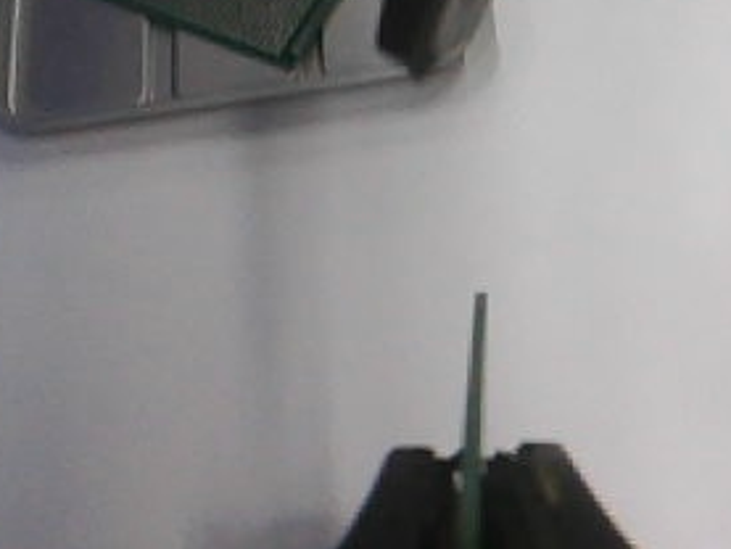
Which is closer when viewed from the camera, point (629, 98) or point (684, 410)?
point (684, 410)

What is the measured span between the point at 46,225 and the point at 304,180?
0.073 meters

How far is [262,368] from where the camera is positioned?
0.343 metres

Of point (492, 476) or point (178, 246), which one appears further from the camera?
point (178, 246)

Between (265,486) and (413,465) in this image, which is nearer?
(413,465)

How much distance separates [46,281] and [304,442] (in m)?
0.087

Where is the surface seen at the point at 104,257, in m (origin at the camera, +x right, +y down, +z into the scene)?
(-0.071, -0.005, 0.363)

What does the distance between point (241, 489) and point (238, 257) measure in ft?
0.212

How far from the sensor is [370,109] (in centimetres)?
37.2

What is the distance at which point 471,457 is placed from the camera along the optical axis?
0.380 ft

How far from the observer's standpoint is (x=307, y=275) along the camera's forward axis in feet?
1.156

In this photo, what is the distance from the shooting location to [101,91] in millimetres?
385

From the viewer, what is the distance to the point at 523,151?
14.12 inches

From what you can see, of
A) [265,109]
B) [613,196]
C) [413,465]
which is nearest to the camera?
[413,465]

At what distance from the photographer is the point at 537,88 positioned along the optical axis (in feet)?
1.204

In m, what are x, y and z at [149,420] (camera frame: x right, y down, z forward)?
(-0.055, 0.037, 0.341)

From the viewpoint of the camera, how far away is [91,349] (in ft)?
1.154

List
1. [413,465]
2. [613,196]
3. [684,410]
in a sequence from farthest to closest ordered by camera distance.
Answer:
[613,196] → [684,410] → [413,465]

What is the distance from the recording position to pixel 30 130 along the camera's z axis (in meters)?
0.378

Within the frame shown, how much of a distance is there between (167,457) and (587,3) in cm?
17.5

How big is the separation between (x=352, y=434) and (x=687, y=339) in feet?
0.292

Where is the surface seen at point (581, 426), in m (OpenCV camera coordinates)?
(0.054, 0.038, 0.323)

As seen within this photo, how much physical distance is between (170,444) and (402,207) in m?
0.088
